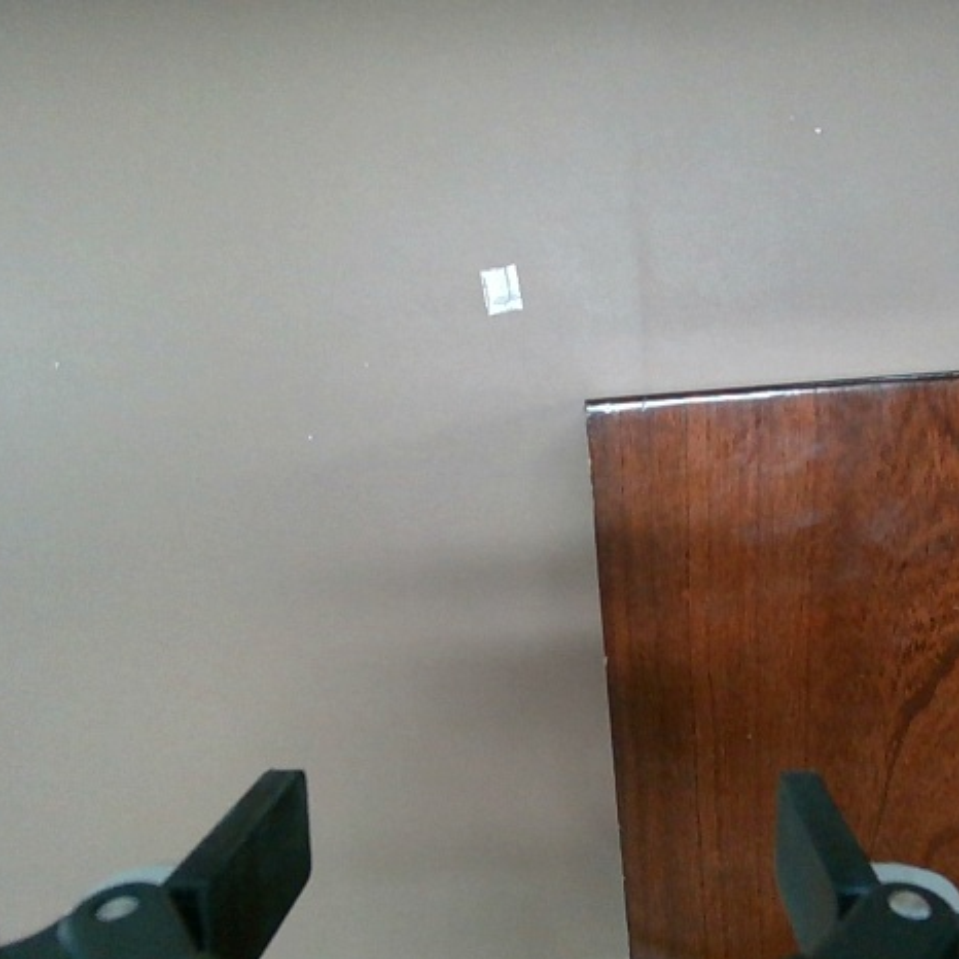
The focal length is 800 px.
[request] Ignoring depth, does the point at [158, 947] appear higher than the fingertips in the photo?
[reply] No.
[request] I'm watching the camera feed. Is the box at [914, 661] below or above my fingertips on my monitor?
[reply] In the picture, the box at [914, 661] is above the fingertips.
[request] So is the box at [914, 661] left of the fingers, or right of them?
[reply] From what I can see, right.
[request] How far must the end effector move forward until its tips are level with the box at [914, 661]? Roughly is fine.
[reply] 0.18m.
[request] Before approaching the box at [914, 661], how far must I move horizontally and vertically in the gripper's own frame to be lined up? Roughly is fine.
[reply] The gripper should go 0.15m to the right and 0.02m down.
